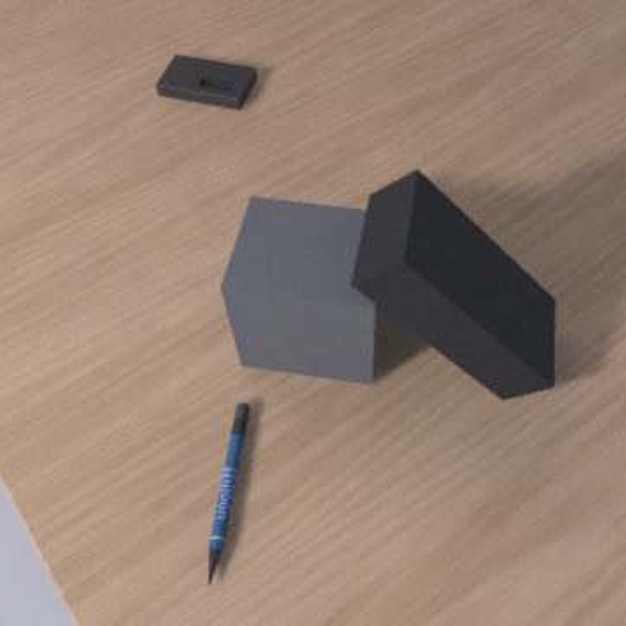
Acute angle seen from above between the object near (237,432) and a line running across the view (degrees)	83
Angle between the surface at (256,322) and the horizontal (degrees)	90
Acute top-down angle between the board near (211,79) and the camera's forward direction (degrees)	69
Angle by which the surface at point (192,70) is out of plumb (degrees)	90
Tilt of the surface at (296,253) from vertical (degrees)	90
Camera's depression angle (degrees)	56
